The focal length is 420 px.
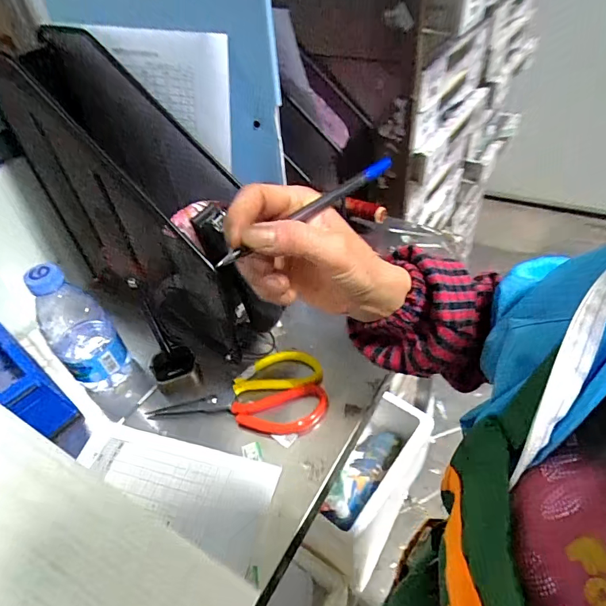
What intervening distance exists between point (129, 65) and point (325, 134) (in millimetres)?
257

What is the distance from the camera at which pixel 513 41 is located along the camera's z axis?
1.031 meters

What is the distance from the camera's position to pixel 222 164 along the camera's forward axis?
0.448 meters

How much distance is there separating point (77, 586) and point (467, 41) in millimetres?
907

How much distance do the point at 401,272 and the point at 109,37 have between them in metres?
0.395

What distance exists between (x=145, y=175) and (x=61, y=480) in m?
0.365

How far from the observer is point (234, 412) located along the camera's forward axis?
0.460 m

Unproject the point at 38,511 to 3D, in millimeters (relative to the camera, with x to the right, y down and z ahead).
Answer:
(-194, 153, 311)

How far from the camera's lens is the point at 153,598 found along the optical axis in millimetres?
288

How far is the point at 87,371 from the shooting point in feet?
1.539

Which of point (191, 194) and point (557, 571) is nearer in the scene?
point (557, 571)

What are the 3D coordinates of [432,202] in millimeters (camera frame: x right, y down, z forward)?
(256, -200, 839)

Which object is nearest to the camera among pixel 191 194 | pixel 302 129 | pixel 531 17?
pixel 191 194

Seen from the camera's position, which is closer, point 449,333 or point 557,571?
point 557,571

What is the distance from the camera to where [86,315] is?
456mm

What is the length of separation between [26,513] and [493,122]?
1.353 meters

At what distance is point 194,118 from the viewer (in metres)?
0.454

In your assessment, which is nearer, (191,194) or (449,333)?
(449,333)

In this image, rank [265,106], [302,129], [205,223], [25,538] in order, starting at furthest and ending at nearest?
1. [302,129]
2. [265,106]
3. [205,223]
4. [25,538]

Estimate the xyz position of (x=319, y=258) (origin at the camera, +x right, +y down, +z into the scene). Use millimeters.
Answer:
(10, -27, 253)

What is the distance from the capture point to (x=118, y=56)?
438 mm

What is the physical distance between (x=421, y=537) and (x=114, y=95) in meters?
0.665

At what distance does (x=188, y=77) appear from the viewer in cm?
43.0
